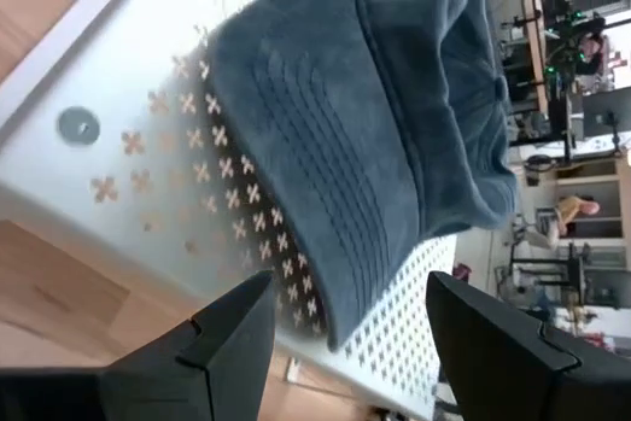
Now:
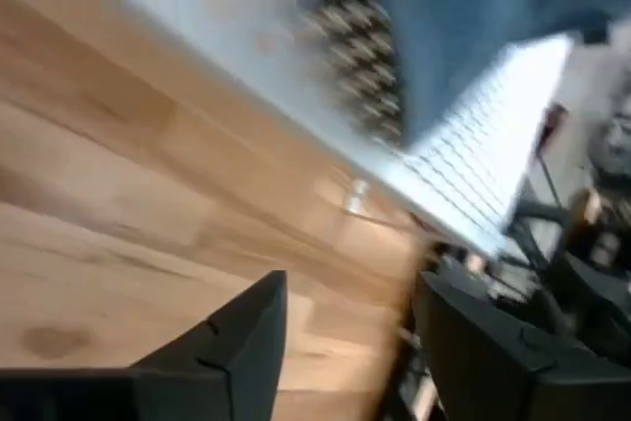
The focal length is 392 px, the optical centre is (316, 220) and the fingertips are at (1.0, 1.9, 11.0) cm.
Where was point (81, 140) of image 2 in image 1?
[16, 331]
